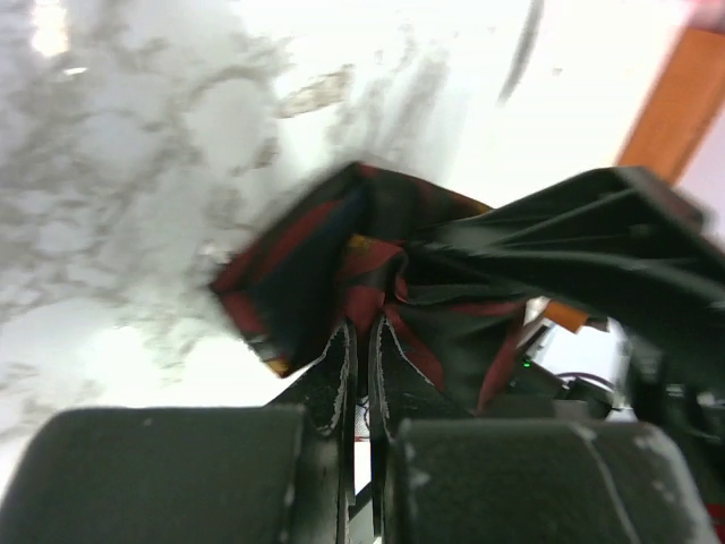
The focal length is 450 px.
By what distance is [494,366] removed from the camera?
152 mm

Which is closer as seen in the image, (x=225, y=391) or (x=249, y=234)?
(x=249, y=234)

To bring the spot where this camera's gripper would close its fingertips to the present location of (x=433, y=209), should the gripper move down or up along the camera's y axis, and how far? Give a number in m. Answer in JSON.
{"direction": "up", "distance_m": 0.042}

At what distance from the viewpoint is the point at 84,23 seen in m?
0.07

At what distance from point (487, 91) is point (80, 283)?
16.3 centimetres

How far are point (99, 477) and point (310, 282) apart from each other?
105 millimetres

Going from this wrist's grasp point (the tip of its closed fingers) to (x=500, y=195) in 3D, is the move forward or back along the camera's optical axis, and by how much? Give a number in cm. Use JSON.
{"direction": "forward", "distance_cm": 10.5}

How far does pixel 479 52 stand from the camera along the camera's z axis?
16.4cm

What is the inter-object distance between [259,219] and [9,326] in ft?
0.20

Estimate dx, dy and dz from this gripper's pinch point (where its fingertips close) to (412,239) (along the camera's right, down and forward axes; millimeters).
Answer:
(17, -31, 9)

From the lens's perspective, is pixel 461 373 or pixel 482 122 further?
pixel 482 122

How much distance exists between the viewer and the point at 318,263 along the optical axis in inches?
5.34

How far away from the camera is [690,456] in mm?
143

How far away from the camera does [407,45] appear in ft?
0.43

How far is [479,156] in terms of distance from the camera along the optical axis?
0.686 ft

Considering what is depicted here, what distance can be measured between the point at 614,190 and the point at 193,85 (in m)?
0.14

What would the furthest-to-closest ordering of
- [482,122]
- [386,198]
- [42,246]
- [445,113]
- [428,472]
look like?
[482,122] → [445,113] → [386,198] → [42,246] → [428,472]

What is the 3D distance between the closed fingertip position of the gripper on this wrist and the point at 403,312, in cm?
1.5

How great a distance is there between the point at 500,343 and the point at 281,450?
13.1 centimetres

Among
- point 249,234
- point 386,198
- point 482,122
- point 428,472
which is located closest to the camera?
point 428,472

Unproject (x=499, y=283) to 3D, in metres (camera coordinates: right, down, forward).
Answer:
(0.043, 0.003, 0.146)

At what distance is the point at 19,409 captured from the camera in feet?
0.32

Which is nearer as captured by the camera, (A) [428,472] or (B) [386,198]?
(A) [428,472]

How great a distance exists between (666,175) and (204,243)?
48.7cm

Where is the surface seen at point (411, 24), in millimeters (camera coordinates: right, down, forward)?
(13, -73, 130)

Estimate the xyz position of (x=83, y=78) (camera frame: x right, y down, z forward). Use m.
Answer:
(-0.049, -0.033, 0.075)

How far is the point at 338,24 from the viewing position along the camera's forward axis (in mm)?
110
